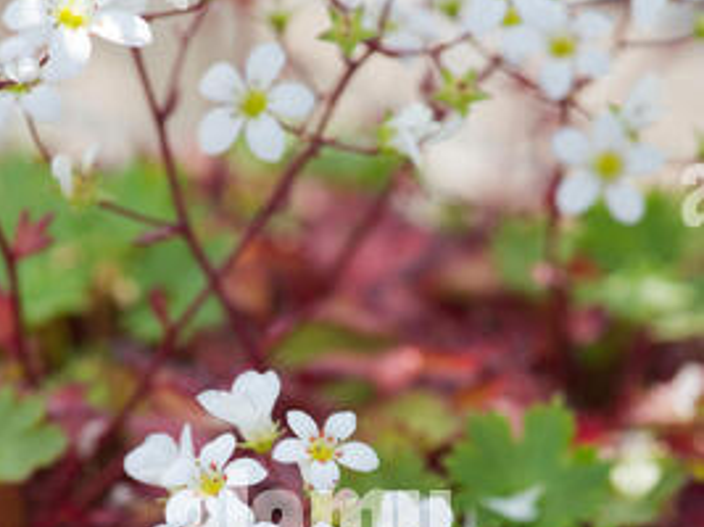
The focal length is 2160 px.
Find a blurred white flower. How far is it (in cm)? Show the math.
Location: (251, 104)
Opposite edges: (204, 151), (286, 61)
Span in the image = √((286 − 204)² + (151 − 61)²) = 122 px
Actual span ≈ 1.5 cm
Distance = focal length × actual span ÷ span in the image = 2160 × 1.5 ÷ 122 = 26.6 cm
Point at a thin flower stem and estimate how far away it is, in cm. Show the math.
Location: (185, 212)
Opposite edges: (133, 51), (257, 362)
Span in the image = √((257 − 133)² + (362 − 51)²) = 335 px
Actual span ≈ 4.4 cm
Distance = focal length × actual span ÷ span in the image = 2160 × 4.4 ÷ 335 = 28.4 cm
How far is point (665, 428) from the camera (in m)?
0.33
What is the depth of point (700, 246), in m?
0.37
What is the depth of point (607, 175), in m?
0.29
